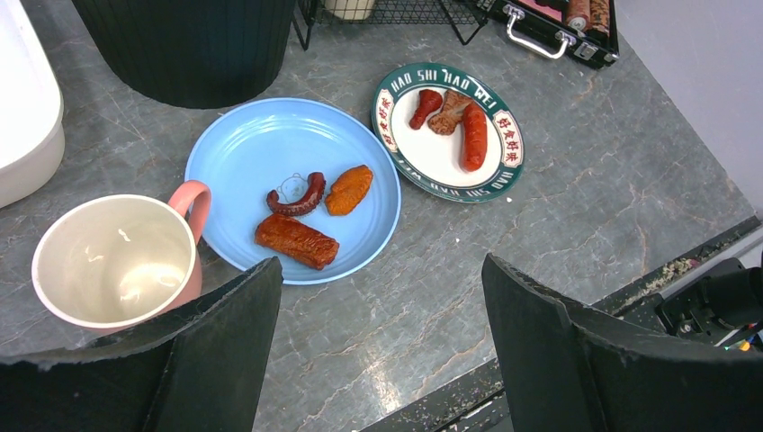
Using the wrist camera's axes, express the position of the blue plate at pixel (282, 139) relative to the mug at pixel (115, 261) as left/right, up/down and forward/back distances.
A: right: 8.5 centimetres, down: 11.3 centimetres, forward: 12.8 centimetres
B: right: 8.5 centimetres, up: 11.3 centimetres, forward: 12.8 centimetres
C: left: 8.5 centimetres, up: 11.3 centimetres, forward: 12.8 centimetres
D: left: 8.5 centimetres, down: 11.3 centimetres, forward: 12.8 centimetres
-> B
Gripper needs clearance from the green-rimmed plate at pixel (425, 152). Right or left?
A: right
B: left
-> B
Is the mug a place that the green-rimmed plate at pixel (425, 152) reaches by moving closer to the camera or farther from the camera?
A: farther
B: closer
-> B
